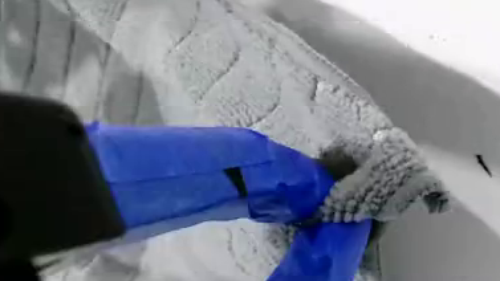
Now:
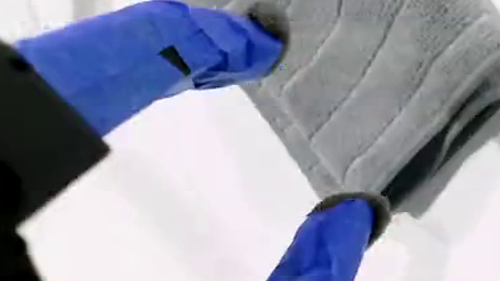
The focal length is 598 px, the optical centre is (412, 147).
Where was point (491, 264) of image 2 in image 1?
out of view
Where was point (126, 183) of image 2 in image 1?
out of view
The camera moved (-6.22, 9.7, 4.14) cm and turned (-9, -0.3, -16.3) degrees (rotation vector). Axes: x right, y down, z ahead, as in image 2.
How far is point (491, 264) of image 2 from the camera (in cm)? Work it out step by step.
In image 1: out of view, so can't triangulate
Depth ~ 21.9 cm
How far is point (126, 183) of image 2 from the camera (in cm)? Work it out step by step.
In image 1: out of view, so can't triangulate
Depth ~ 30.6 cm
